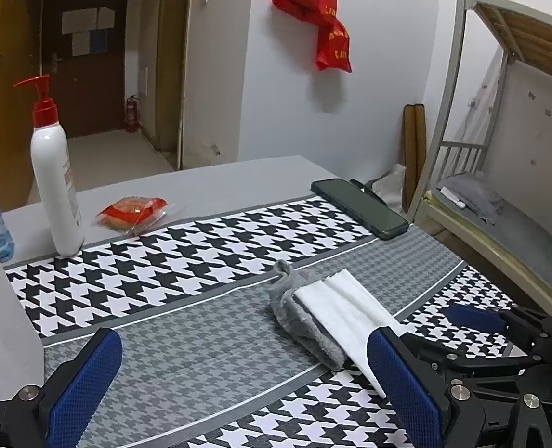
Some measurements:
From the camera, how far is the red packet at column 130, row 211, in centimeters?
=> 32.7cm.
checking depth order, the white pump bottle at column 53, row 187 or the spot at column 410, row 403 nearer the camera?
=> the spot at column 410, row 403
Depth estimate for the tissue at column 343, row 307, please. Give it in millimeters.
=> The camera is 247mm from the tissue at column 343, row 307.
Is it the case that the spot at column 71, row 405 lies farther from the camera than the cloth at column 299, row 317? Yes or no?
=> No
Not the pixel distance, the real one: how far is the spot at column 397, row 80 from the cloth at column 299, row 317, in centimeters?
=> Roughly 205.7cm in a straight line.
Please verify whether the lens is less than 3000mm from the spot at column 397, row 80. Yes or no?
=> Yes
